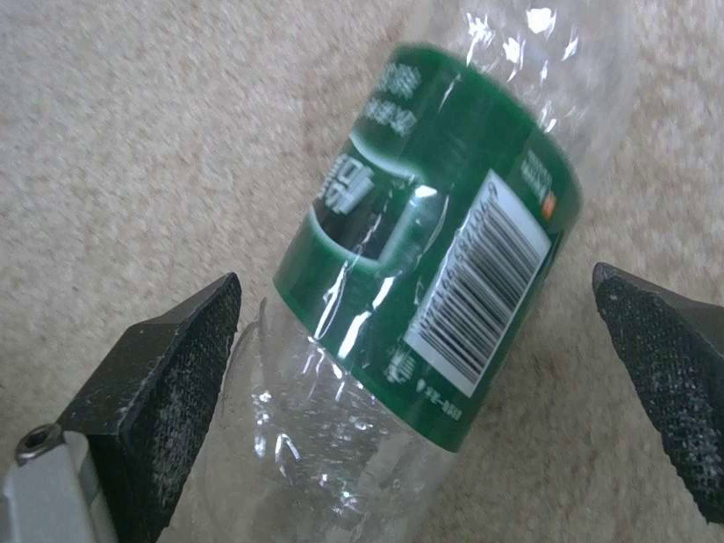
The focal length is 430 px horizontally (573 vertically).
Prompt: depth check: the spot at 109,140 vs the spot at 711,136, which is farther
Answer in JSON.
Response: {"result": "spot at 109,140"}

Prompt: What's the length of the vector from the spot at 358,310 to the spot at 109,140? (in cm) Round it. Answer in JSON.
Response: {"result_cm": 13}

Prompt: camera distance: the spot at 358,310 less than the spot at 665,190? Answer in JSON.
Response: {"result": true}

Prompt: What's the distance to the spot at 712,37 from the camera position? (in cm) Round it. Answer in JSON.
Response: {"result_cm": 14}

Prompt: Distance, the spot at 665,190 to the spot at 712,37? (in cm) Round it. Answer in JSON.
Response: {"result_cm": 5}

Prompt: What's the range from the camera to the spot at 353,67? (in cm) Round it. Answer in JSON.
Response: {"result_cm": 16}

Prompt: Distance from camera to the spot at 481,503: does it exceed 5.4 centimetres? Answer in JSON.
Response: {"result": true}

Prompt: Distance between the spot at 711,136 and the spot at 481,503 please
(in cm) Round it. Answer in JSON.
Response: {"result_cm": 12}

